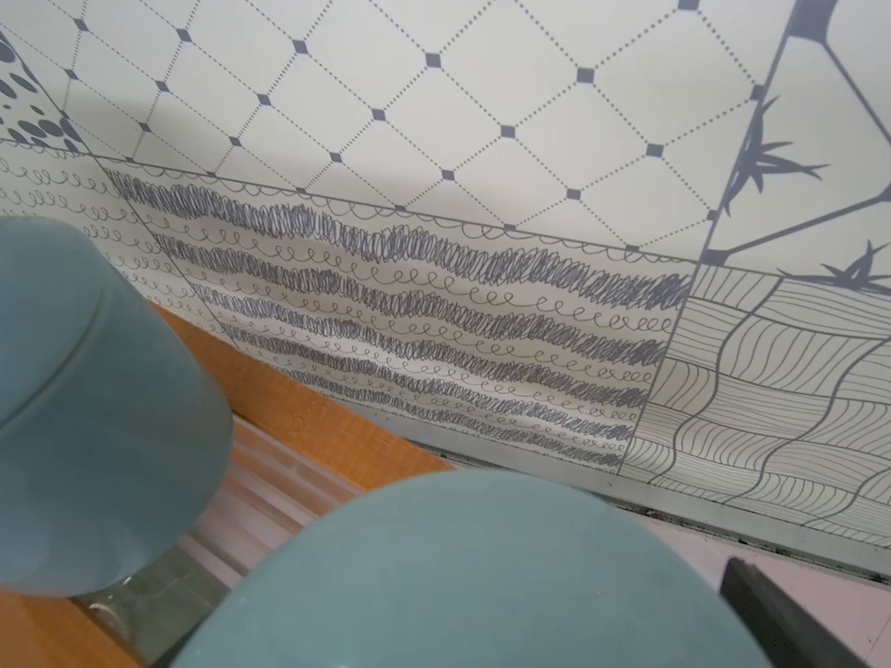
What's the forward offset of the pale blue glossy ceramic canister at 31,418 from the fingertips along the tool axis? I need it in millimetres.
16 millimetres along the approach axis.
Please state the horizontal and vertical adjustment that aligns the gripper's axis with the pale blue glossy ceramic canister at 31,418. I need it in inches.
Move the gripper 3.8 inches to the left and 1.1 inches up.
